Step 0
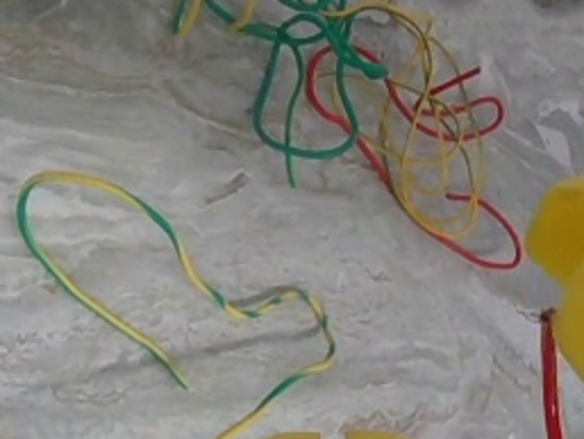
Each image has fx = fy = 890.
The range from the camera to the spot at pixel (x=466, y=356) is 0.445 meters.
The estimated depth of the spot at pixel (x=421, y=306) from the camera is 0.429 meters.
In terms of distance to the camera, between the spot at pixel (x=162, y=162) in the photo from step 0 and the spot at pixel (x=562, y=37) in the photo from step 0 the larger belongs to the spot at pixel (x=562, y=37) in the photo from step 0.
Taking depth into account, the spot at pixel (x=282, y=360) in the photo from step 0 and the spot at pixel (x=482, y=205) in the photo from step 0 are 0.154 meters apart.
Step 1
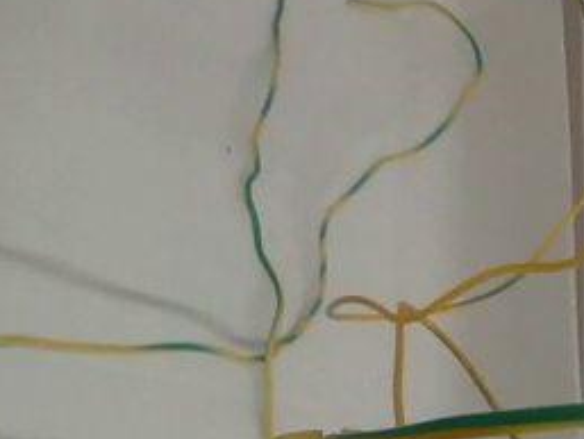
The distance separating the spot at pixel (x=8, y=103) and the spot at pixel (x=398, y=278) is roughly 0.188 meters.
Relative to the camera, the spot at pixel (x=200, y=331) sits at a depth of 0.357 meters.
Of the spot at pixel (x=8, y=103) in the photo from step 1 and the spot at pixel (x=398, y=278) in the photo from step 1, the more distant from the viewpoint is the spot at pixel (x=398, y=278) in the photo from step 1.
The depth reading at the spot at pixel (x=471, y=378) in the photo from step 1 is 0.395 meters.
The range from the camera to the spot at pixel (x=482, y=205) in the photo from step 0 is 0.466 meters.
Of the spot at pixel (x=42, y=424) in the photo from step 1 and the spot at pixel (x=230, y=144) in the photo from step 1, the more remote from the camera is the spot at pixel (x=230, y=144) in the photo from step 1.
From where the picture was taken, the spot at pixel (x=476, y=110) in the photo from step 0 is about 0.474 meters away.
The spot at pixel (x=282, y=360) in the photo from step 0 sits 0.373 meters from the camera.
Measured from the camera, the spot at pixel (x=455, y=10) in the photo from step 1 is 0.468 meters away.
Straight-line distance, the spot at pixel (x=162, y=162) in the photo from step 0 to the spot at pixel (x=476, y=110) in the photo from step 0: 0.199 meters.
